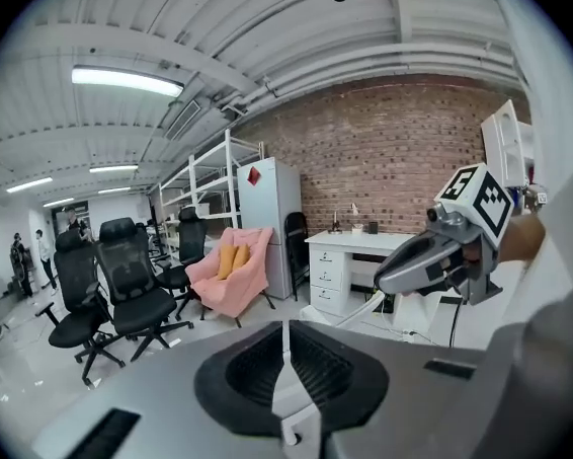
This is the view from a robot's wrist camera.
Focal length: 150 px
Looking at this photo, what's the depth of point (x=336, y=134)?
Answer:
Estimated at 1.62 meters.
camera to point (x=290, y=190) distance pls
Answer:
Close to 1.67 meters.
Given point (x=385, y=152) and the desk @ (x=358, y=247), return the one farther from the camera.
Answer:
I'd go with point (x=385, y=152).
How far is point (x=254, y=119) to the desk @ (x=358, y=247)?
Answer:
I get 2.49 meters.
Tell me the distance from the camera to point (x=153, y=276).
Answer:
It's 1.14 meters away.
Please report the distance between the lens and point (x=359, y=194).
Answer:
Point (x=359, y=194) sits about 1.60 meters away.
Who is nearer to the camera, point (x=254, y=119) or point (x=201, y=234)?
Answer:
Point (x=201, y=234) is closer to the camera.
How far would I have to move to get from point (x=359, y=194) to point (x=201, y=234) in a straight line?
Answer:
About 1.90 meters apart.
